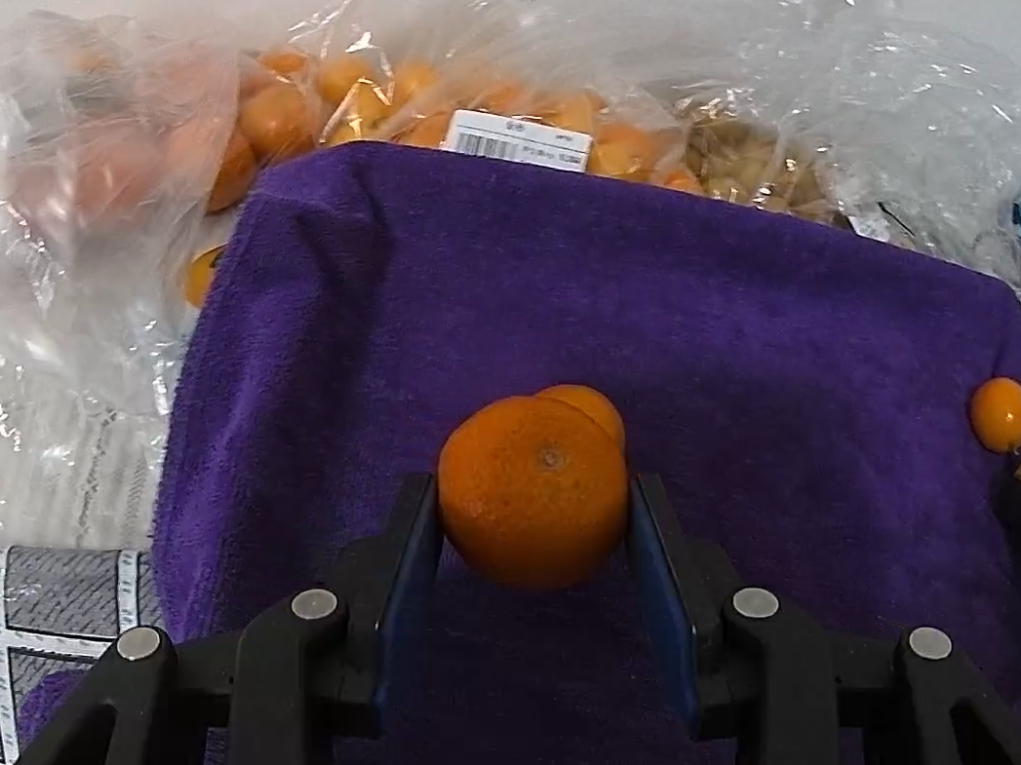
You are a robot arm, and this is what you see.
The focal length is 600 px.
Between the purple towel at x=794, y=370 and the small orange fruit at x=1000, y=406, what's the distance? Use centimetres. A rough figure will do.
Answer:
10cm.
Between the round orange at x=533, y=480 and the small orange fruit at x=1000, y=406, which is nearer the lens?
Answer:
The round orange.
Hey, how wide's the round orange at x=533, y=480? Use centimetres. A rough figure will do.
Answer:
4cm.
